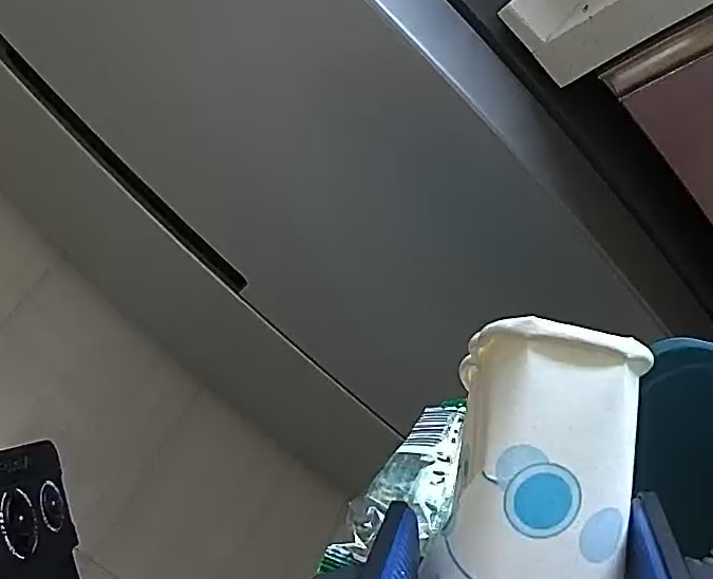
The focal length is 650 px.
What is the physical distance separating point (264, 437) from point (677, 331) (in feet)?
3.21

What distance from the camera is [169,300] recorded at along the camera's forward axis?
1.09 meters

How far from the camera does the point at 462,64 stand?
49.1 centimetres

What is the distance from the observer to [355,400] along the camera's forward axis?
0.99m

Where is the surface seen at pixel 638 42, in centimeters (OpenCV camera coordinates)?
(21.4, -20.5, 46.0)

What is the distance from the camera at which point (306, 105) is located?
0.57 meters

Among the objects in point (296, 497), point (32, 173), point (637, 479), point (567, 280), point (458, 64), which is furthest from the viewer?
point (296, 497)

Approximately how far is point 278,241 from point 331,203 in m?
0.13

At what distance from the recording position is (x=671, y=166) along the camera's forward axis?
0.52m

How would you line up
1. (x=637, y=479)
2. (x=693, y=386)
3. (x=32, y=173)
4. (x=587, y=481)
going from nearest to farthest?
(x=587, y=481) → (x=693, y=386) → (x=637, y=479) → (x=32, y=173)

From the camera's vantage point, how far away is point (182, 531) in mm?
1198

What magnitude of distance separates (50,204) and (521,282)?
0.87 metres

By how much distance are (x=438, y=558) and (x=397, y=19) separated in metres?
0.44

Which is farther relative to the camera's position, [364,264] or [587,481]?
[364,264]

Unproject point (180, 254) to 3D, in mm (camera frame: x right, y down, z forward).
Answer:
(-262, -55, 933)

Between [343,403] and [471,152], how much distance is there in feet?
1.93

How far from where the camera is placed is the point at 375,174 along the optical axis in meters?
0.59

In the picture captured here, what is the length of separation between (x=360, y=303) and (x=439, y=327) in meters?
0.10

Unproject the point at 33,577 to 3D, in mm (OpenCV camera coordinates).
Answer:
(-111, 87, 178)

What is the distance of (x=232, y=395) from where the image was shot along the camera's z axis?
127.8cm

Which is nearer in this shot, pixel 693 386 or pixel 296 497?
pixel 693 386

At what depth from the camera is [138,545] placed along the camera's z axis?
3.756ft

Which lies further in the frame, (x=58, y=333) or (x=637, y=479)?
(x=58, y=333)
